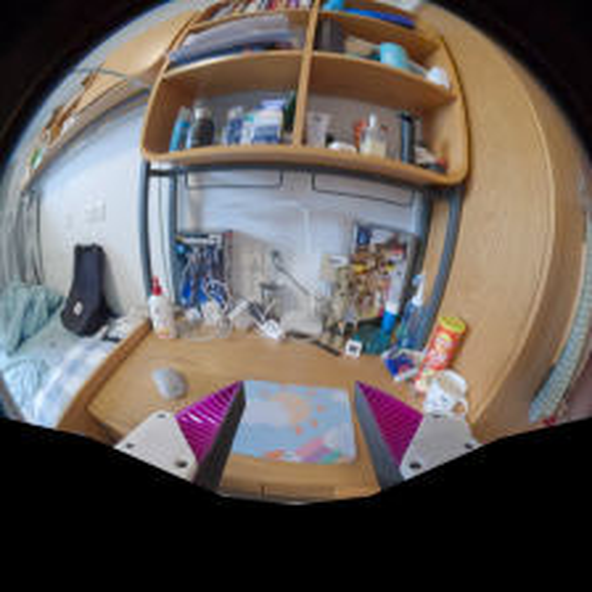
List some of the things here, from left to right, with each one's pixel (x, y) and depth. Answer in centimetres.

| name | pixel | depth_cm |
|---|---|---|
| white pump bottle | [162, 315] | 60.5 |
| white computer mouse | [170, 381] | 45.2 |
| white power adapter | [194, 315] | 76.7 |
| black bottle | [202, 133] | 43.0 |
| white power adapter | [212, 315] | 73.5 |
| white power adapter | [241, 318] | 71.2 |
| white power adapter | [270, 329] | 70.3 |
| blue mouse pad | [281, 421] | 43.3 |
| white desk lamp | [299, 321] | 78.7 |
| blue spray bottle | [408, 331] | 68.3 |
| black bottle | [408, 122] | 38.4 |
| red chip canister | [440, 352] | 45.7 |
| white mug | [447, 389] | 40.8 |

